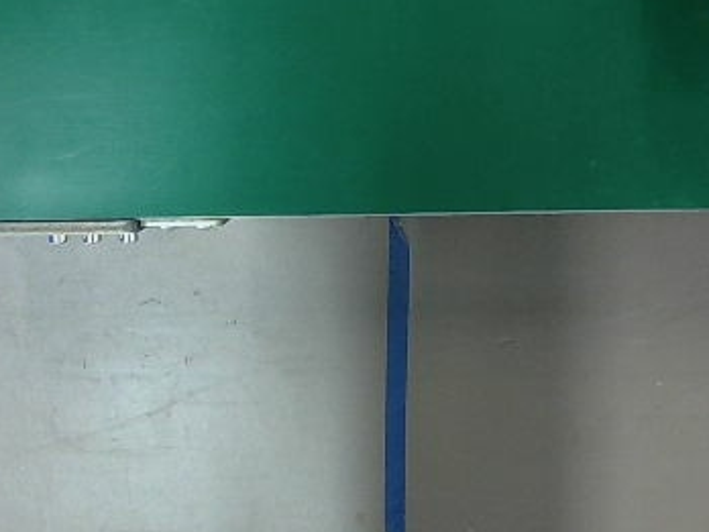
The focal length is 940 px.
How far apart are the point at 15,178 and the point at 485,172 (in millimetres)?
185

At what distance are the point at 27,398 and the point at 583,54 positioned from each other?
0.982 ft

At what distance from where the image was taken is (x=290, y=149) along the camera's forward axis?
37.0cm

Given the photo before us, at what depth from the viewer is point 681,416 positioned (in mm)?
463

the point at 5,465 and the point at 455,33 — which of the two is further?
the point at 5,465

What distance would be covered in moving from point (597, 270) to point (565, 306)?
0.90 inches

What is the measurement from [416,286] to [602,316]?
3.51 inches

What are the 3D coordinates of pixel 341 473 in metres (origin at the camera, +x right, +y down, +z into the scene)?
(-0.007, 0.102, 0.463)

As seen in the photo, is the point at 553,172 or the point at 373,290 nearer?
the point at 553,172

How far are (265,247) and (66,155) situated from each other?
0.111 m

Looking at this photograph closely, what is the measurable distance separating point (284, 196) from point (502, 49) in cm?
10.2

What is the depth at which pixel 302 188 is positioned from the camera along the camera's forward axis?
1.219 ft

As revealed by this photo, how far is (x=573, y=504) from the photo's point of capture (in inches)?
18.46

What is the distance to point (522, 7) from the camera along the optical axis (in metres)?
0.365

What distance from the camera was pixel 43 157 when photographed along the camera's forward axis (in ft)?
1.204

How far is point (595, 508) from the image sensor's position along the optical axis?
0.470 m

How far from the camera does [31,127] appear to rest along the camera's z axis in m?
0.365

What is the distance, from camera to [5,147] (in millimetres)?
366

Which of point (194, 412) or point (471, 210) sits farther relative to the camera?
point (194, 412)

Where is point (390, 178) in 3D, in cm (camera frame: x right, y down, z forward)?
(1.4, -3.5, 37.2)

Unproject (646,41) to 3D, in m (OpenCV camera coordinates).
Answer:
(0.112, -0.086, 0.369)
